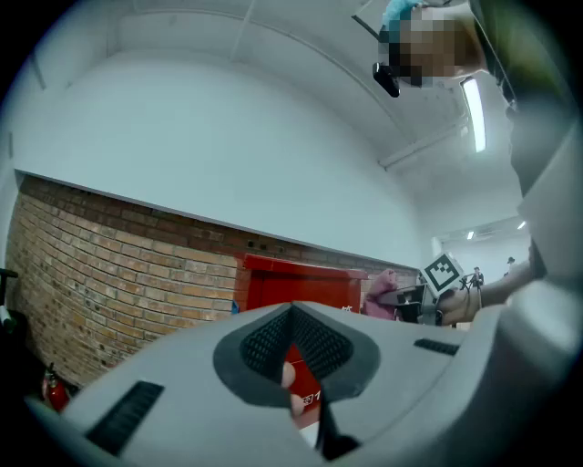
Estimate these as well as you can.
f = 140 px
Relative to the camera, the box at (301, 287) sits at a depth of 10.6 inches.
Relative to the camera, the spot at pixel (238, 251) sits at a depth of 28.0 inches.
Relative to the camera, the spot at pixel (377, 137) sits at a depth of 62.3 inches.
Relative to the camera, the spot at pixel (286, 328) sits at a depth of 3.8 inches.
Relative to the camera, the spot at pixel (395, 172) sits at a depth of 78.4 inches.
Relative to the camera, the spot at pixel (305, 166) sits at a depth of 35.4 inches.
